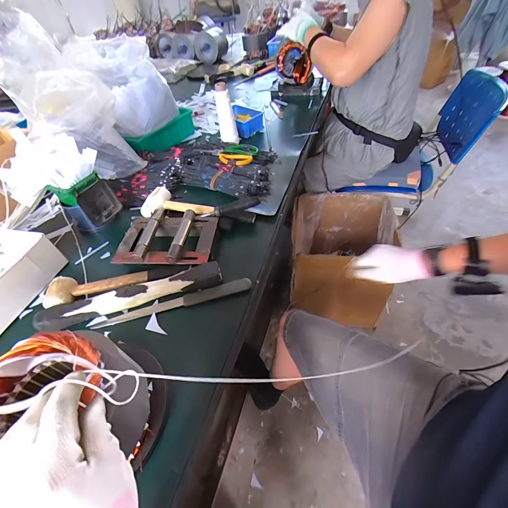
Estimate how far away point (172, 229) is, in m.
0.566
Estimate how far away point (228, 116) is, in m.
0.798
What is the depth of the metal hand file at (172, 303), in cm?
49.7
